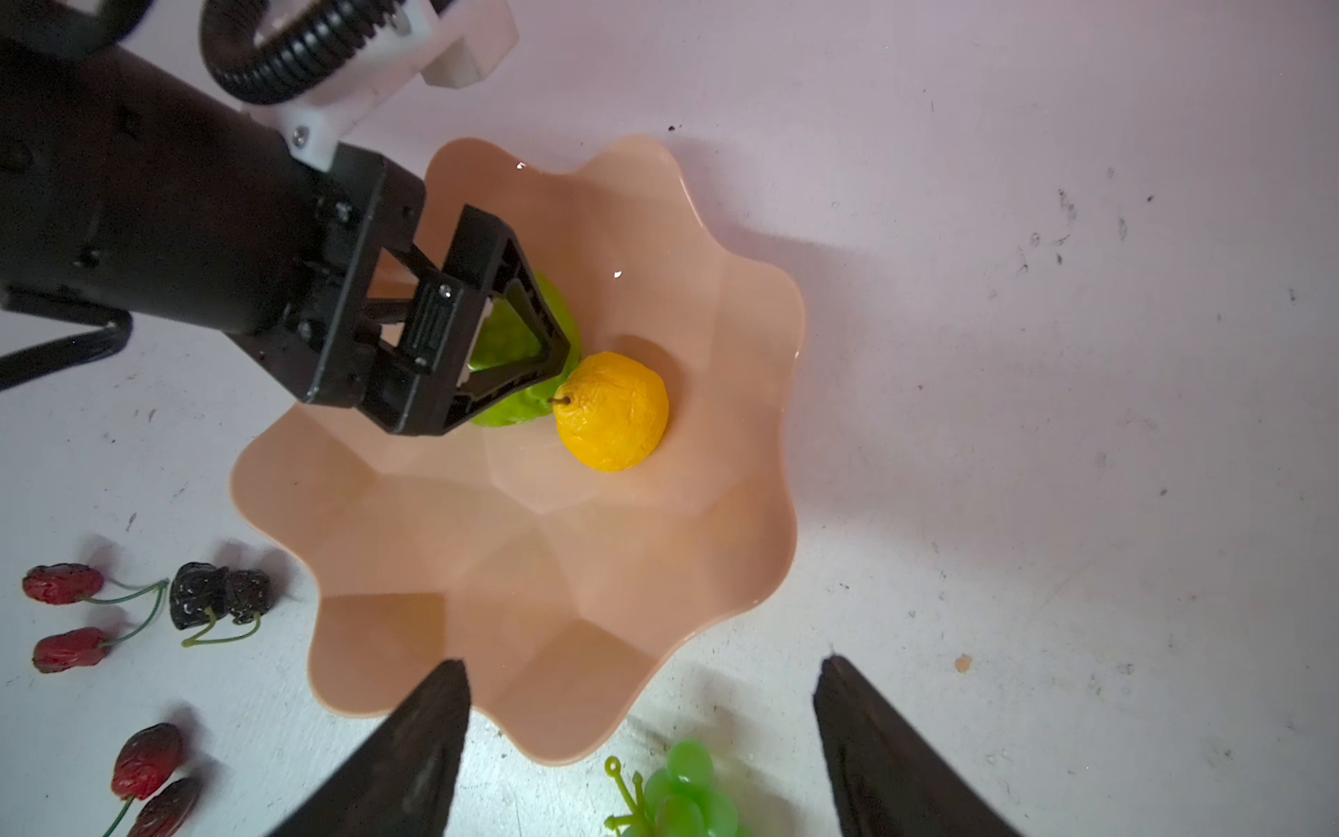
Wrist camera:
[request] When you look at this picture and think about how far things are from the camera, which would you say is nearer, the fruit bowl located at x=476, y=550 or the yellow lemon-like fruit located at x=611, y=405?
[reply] The yellow lemon-like fruit
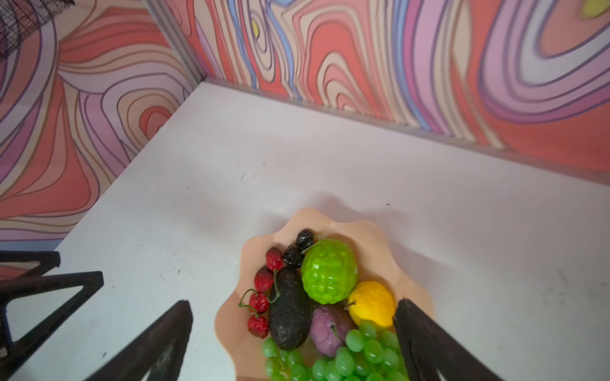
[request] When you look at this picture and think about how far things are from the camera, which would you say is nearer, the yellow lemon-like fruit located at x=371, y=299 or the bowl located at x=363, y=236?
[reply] The yellow lemon-like fruit
